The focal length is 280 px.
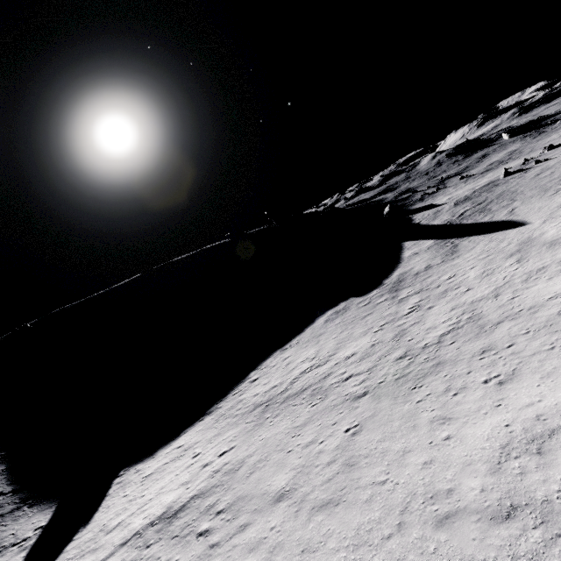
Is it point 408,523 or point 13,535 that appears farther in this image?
point 13,535

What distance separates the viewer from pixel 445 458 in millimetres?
9742

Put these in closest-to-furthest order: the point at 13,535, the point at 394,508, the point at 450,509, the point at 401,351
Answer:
the point at 450,509 → the point at 394,508 → the point at 401,351 → the point at 13,535

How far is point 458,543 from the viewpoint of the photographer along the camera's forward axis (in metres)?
7.35

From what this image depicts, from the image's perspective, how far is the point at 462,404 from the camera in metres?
11.6

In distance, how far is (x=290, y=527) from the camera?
10391mm

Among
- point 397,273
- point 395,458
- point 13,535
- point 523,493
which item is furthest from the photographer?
point 397,273

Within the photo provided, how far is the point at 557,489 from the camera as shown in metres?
7.31

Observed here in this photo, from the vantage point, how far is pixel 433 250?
37.6 m

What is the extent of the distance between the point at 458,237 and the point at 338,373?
27.9 metres

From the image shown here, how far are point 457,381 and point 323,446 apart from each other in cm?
704

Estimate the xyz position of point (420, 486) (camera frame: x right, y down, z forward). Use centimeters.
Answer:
(462, 682, 927)

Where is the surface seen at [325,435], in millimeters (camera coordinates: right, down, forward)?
(2310, 7916, 14352)

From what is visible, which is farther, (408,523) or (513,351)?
(513,351)

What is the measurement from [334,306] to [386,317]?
11682 mm

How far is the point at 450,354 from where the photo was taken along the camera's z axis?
1533cm

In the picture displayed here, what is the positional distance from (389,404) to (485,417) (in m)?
4.25

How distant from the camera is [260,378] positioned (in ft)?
91.0

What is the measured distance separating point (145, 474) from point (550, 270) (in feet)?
109

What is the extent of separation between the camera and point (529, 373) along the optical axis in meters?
11.3

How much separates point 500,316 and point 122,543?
2508cm

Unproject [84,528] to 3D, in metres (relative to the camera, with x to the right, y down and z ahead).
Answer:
(-13.54, 17.12, 19.39)
